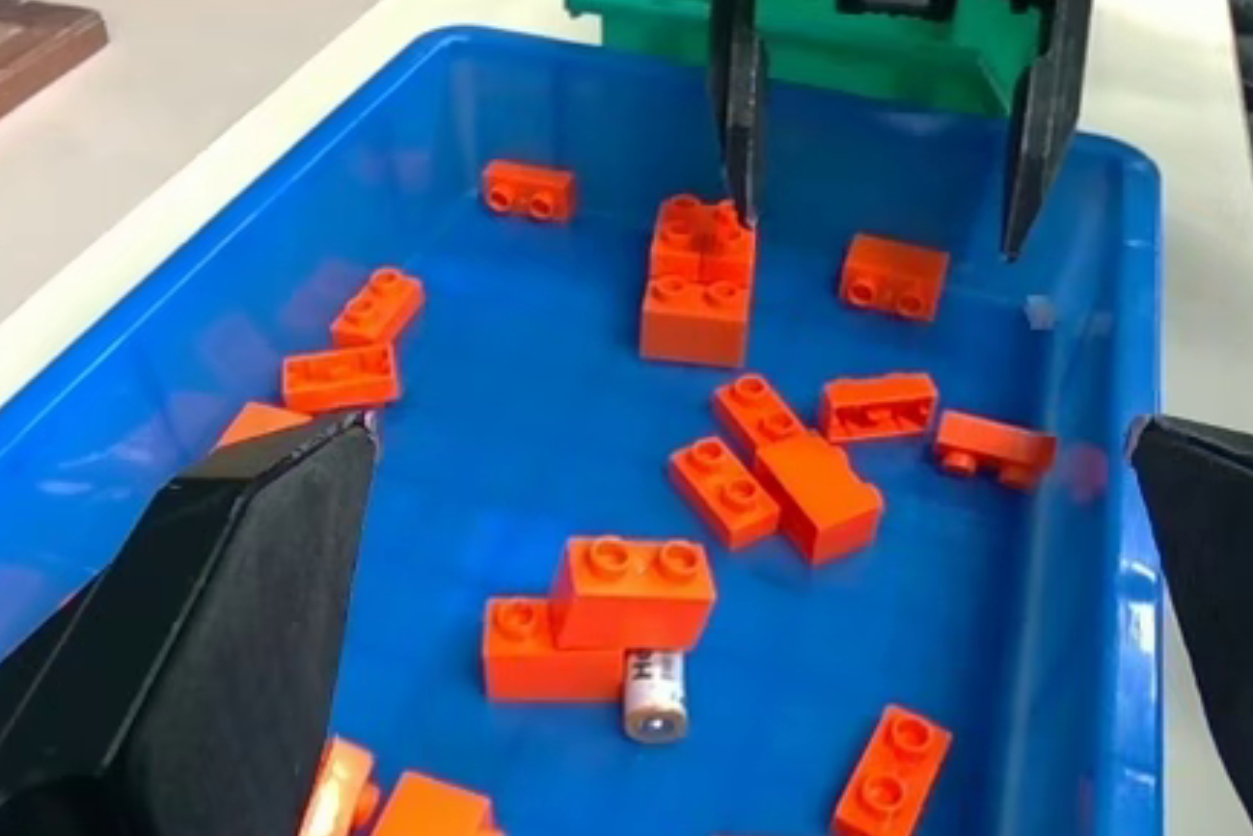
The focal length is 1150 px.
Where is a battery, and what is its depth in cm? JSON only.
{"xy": [652, 672], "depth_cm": 24.8}
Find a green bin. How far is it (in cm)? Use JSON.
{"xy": [956, 59], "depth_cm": 34.2}
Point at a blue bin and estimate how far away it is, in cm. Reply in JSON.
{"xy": [999, 608], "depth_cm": 27.5}
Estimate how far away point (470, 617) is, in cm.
27.1
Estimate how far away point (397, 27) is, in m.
0.520
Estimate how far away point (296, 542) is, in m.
0.083
